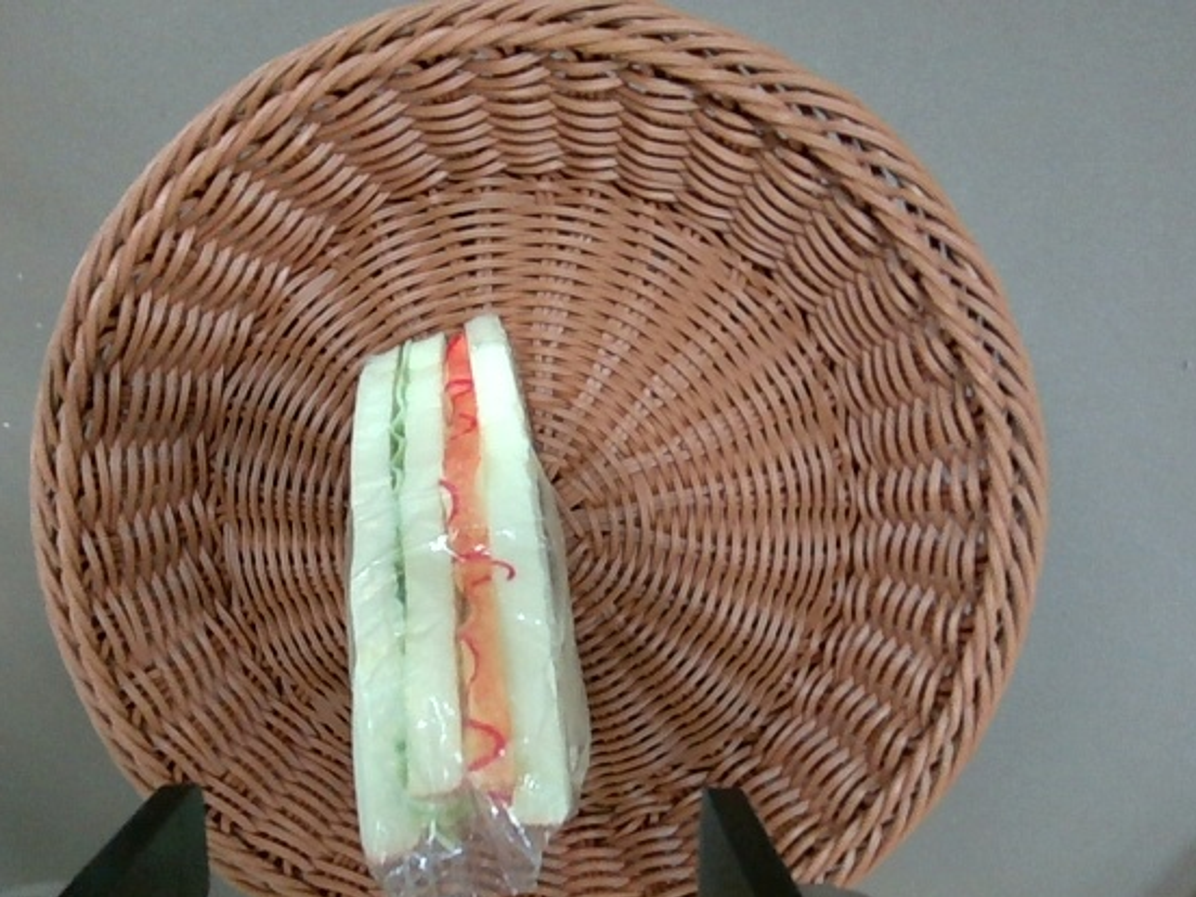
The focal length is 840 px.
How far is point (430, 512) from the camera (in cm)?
21.6
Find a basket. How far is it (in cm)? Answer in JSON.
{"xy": [798, 434], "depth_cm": 26.9}
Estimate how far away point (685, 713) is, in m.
0.29
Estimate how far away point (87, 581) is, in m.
0.26
